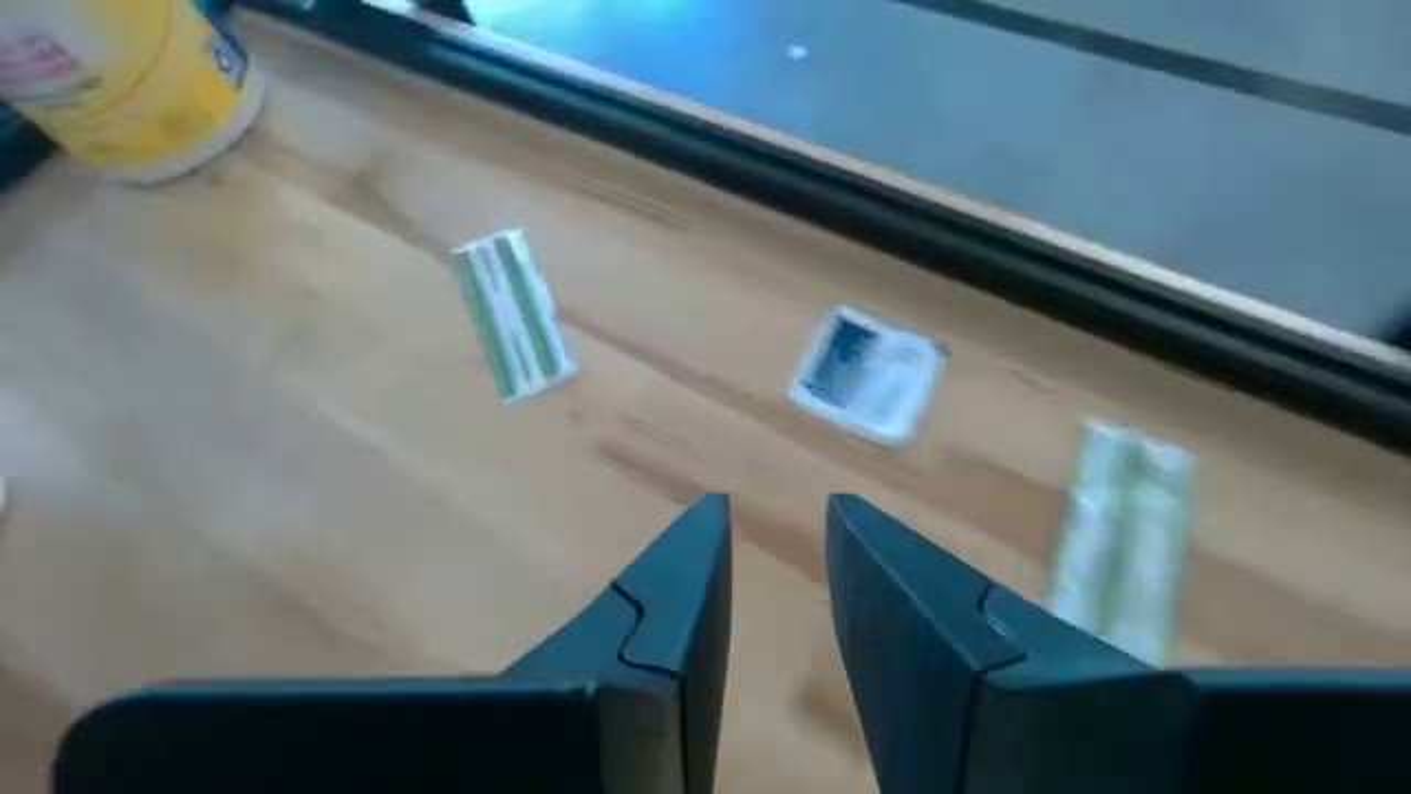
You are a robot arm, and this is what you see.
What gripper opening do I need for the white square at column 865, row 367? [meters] Just about 0.053 m.
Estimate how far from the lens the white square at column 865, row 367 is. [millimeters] 296 mm, roughly.
